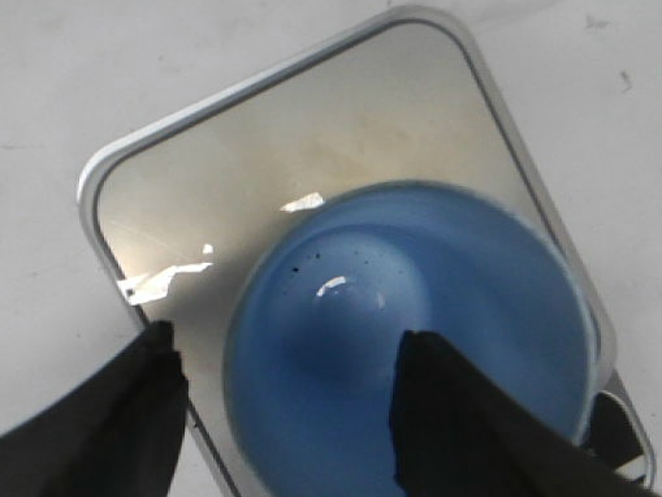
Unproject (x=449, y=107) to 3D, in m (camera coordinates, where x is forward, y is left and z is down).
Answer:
(0.213, -0.039, -0.047)

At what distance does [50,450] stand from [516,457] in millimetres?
55

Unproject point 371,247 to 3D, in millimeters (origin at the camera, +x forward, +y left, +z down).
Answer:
(195, -12, 0)

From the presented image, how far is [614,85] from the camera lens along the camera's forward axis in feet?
0.853

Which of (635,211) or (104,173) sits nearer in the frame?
(104,173)

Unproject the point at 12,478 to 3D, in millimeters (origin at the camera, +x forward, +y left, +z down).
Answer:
(68, 34, 24)

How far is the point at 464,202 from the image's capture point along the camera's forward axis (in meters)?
0.135

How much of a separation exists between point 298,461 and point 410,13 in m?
0.146

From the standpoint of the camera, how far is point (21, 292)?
23.1cm

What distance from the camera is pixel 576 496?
72 millimetres

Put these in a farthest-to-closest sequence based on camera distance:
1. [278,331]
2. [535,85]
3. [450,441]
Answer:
[535,85] > [278,331] > [450,441]

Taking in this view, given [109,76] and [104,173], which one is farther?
[109,76]

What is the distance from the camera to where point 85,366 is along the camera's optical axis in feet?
0.770

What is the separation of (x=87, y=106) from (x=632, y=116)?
213 mm

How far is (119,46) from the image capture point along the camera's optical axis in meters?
0.233

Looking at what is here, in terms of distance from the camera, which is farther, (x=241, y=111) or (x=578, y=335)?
(x=241, y=111)

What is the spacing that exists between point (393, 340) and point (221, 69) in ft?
0.391

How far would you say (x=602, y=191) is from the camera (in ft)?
0.853

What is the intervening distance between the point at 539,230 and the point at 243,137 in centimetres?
10.4

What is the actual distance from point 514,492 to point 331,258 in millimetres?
125

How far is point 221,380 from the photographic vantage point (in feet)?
0.677

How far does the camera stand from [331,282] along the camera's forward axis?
0.660 ft

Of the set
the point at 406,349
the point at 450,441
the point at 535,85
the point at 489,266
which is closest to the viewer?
the point at 450,441
